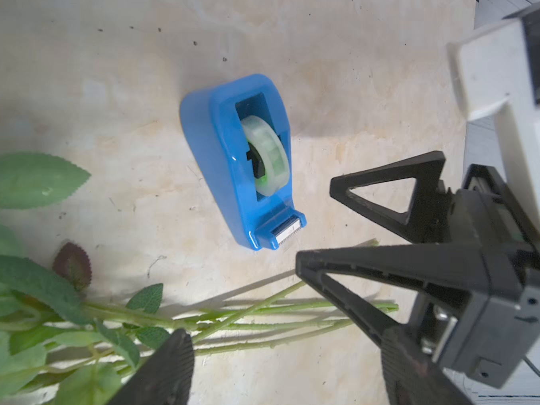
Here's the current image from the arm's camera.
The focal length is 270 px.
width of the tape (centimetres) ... 2
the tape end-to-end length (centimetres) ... 5
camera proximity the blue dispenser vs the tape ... tape
